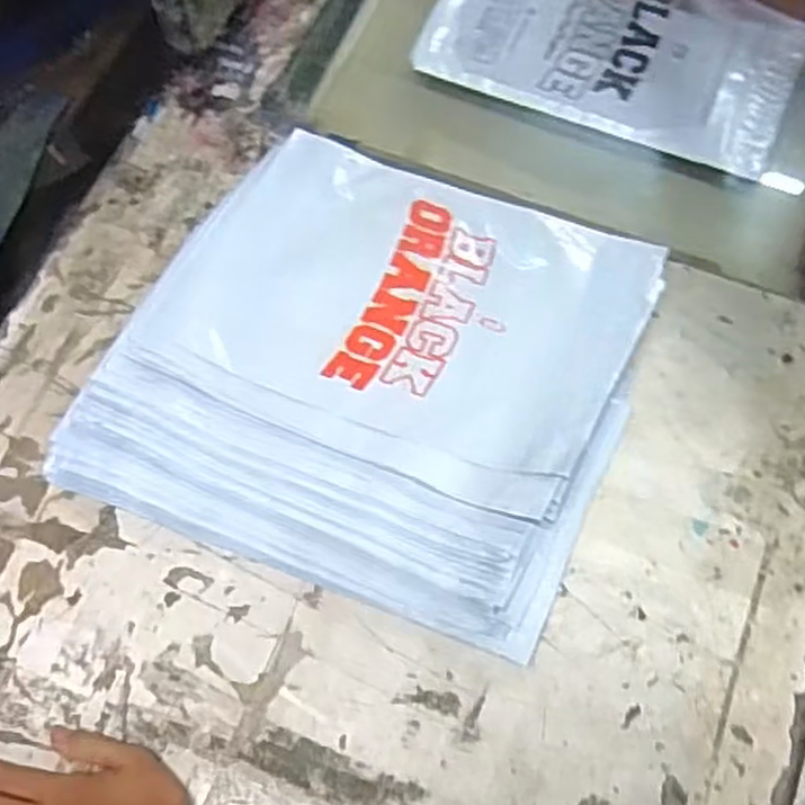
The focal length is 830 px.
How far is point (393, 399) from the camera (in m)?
0.646
